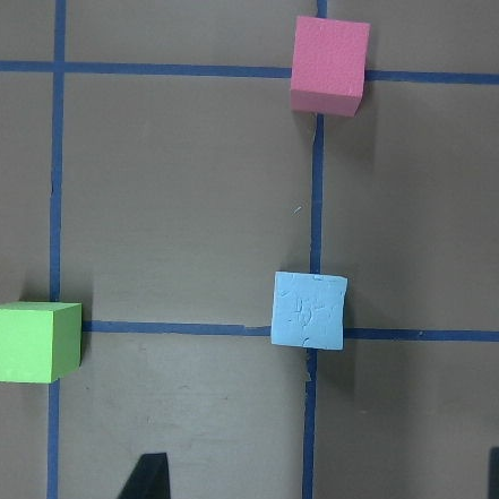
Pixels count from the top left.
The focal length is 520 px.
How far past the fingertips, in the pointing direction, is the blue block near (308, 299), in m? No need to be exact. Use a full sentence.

Moving straight along its axis, the tool tip reaches the level of the blue block near (308, 299) after 0.27 meters.

